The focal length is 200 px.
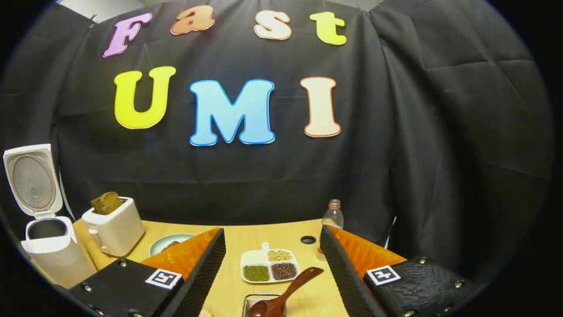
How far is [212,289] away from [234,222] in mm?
451

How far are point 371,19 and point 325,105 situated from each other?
0.826 meters

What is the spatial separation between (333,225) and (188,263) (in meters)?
0.436

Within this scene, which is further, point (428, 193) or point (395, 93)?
point (395, 93)

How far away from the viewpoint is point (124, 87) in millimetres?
605

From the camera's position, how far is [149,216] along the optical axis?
28.74 inches

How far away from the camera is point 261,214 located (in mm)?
804

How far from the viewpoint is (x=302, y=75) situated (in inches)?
30.28

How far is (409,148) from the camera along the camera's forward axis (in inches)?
25.99

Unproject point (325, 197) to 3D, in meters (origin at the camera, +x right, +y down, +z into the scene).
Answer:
(0.201, 0.200, 0.832)

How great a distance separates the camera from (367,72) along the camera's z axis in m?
0.787

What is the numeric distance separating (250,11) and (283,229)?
116.6 centimetres

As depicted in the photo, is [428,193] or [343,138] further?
[343,138]

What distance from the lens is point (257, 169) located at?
78.0 centimetres

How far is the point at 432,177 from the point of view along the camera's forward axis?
22.48 inches

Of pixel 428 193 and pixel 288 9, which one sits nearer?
pixel 428 193

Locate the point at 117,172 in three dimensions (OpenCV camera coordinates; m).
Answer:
(-0.789, 0.091, 0.670)

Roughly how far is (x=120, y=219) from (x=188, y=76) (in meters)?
0.693

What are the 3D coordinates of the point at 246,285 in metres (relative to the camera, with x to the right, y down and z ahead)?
(-0.082, 0.369, 0.379)

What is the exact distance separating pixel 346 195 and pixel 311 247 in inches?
14.84

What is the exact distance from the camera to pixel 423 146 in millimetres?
614
